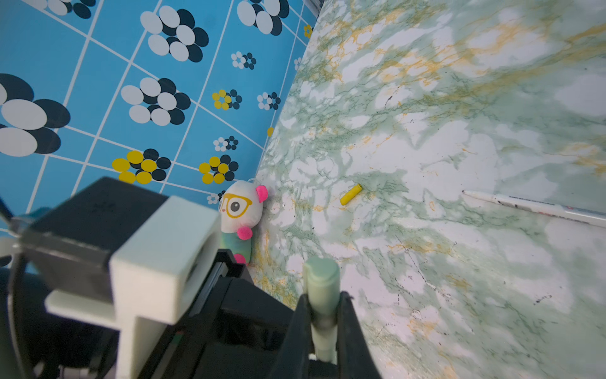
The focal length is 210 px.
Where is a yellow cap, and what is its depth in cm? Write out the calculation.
Pixel: (350, 193)
Edges: (341, 203), (361, 185)
Span in pixels = √((361 − 341)² + (203 − 185)²) = 27 px
Actual span ≈ 4.2 cm
Distance from the camera = focal length × actual span / span in pixels = 210 × 4.2 / 27 = 32.7 cm
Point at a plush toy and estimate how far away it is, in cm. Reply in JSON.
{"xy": [240, 213], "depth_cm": 45.2}
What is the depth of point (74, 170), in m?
0.404
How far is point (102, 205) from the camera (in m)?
0.072
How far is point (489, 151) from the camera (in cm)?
23.5
